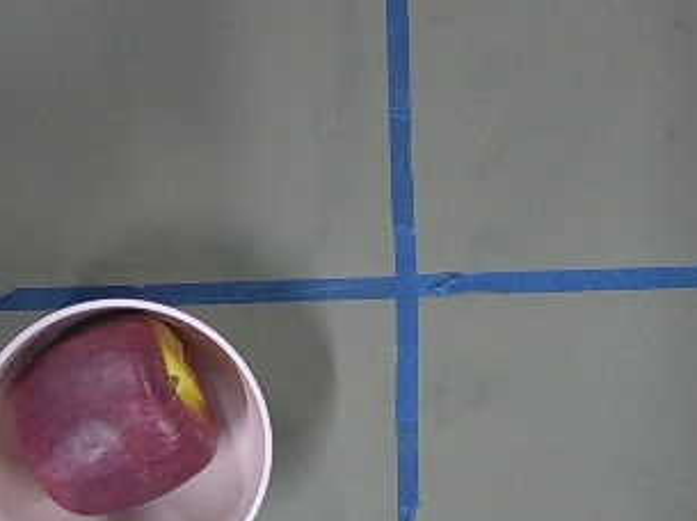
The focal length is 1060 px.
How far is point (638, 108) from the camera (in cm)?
47.9
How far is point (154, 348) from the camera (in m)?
0.42
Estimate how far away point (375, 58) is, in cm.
47.0
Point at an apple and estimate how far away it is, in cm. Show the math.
Pixel: (113, 421)
Opposite edges: (22, 454), (195, 376)
Apparent size = √((195 − 22)² + (454 − 376)²) = 190 px
Actual size ≈ 7.3 cm
Distance = focal length × actual size ÷ apparent size = 1060 × 7.3 ÷ 190 = 40.7 cm
